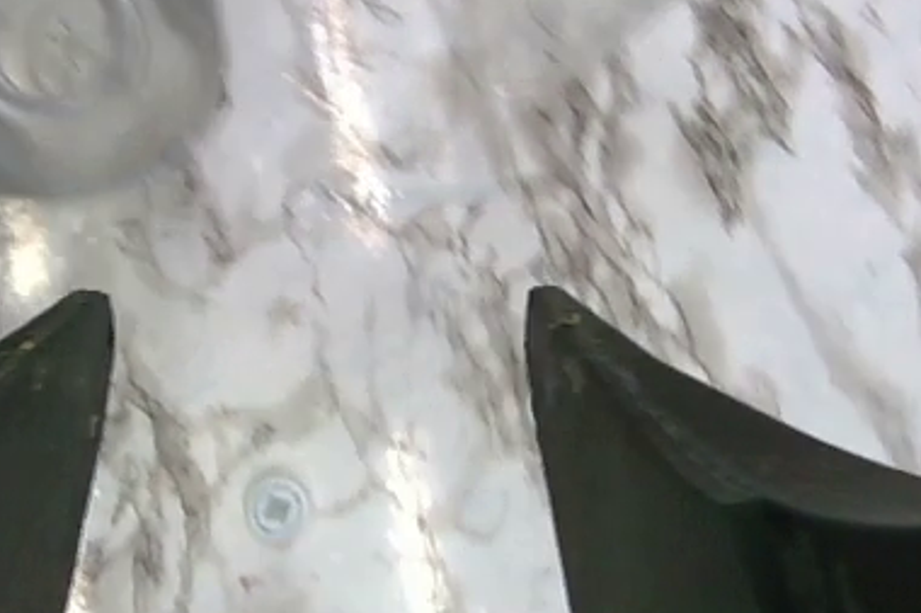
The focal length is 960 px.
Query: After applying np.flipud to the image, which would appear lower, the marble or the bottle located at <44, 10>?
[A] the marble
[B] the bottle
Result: B
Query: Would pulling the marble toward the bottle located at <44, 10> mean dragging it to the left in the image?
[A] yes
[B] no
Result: A
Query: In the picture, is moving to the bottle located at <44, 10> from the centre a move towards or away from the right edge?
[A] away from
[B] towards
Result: A
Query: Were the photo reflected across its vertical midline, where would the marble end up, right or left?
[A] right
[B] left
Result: B
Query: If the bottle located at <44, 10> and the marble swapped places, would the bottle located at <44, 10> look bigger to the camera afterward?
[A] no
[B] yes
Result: A
